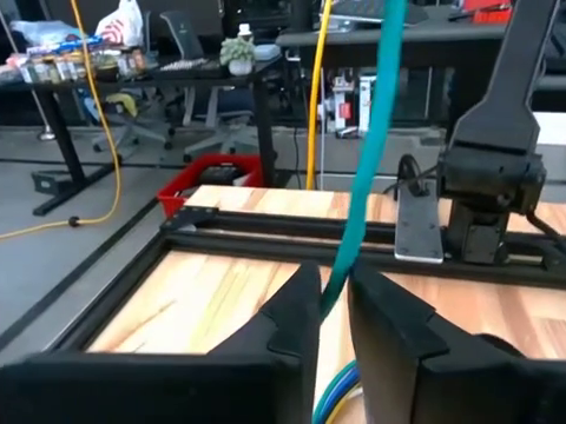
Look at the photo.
Quick one: depth of point (446, 324)? Give it in meters. Point (446, 324) sits about 0.067m away.
Find the depth of point (550, 134). Give it in meters. Point (550, 134) sits about 2.563m away.
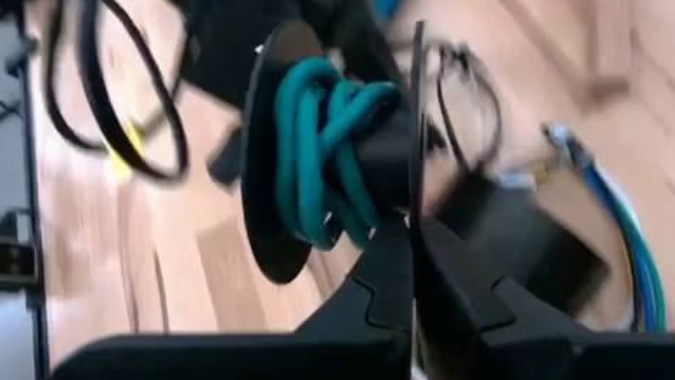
Quick one: depth of point (173, 254)? Give it in meters. Point (173, 254) sits about 0.441m away.
Find the depth of point (510, 169). Give it in meters. Point (510, 169) sits about 0.337m away.
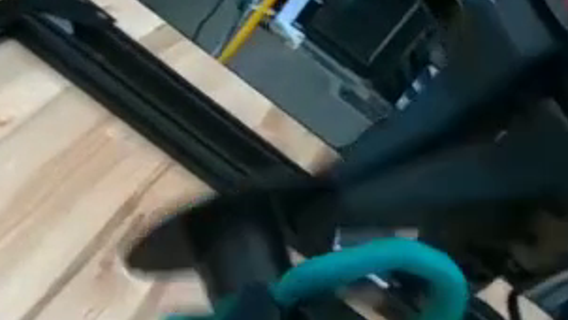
Quick one: depth of point (362, 221)? Give it in meters. Point (362, 221) sits about 0.178m away.
Find the depth of point (482, 245). Give it in meters. Point (482, 245) sits about 0.190m away.
